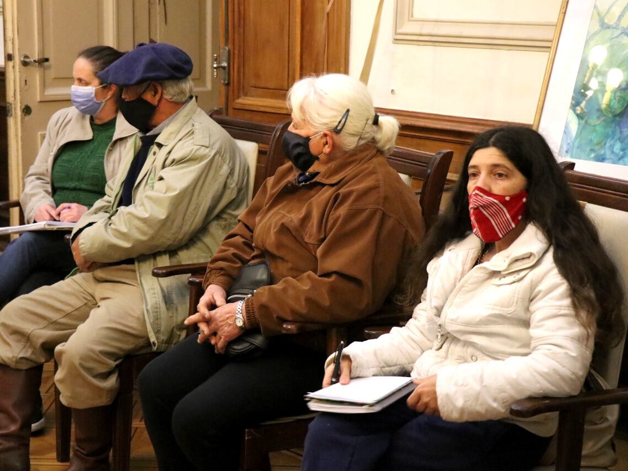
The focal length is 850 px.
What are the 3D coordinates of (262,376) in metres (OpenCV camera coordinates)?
(-0.13, 0.35, 2.12)

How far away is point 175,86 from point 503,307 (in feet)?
4.76

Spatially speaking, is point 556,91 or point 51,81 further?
point 51,81

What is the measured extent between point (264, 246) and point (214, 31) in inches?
130

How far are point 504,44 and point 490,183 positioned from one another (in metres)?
1.21

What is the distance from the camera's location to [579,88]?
2.42 metres

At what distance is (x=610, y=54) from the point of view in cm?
236

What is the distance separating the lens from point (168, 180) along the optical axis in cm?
261

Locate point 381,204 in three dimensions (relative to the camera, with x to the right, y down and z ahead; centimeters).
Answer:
(17, -8, 213)

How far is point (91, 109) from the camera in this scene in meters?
3.20

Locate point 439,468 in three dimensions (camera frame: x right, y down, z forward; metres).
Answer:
(0.26, 0.48, 1.75)

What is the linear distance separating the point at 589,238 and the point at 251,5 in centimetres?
246

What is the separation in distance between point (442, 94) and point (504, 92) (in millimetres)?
266

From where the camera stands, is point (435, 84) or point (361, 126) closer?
point (361, 126)

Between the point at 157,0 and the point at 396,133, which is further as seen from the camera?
the point at 157,0

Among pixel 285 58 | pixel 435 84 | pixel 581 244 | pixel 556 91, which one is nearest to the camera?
pixel 581 244

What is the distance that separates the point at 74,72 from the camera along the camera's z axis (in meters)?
3.23

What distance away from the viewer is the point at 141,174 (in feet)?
8.94

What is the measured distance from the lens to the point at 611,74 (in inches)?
92.6

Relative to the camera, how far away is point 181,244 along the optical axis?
2.68 meters

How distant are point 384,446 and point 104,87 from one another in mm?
1961

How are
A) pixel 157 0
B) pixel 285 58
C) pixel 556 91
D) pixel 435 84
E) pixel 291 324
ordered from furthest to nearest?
pixel 157 0 > pixel 285 58 > pixel 435 84 > pixel 556 91 > pixel 291 324

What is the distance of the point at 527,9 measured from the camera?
284cm
